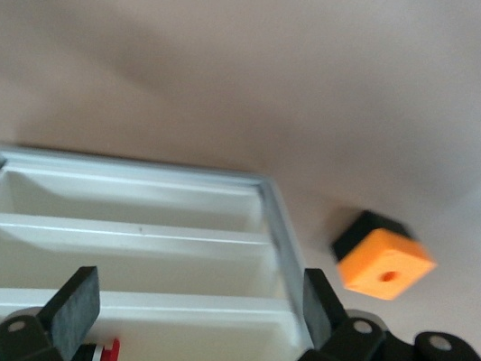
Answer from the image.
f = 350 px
Query: Looking at the image, is the red button seen at (111, 354) situated on the gripper's left or right?
Result: Left
Query: How far away from the viewer does the red button seen at (111, 354) sit?
Result: 24.4cm
Query: In this camera frame, is the red button seen at (111, 354) above or below where the gripper is pointing, i.e. should it move up or down?
Result: Down
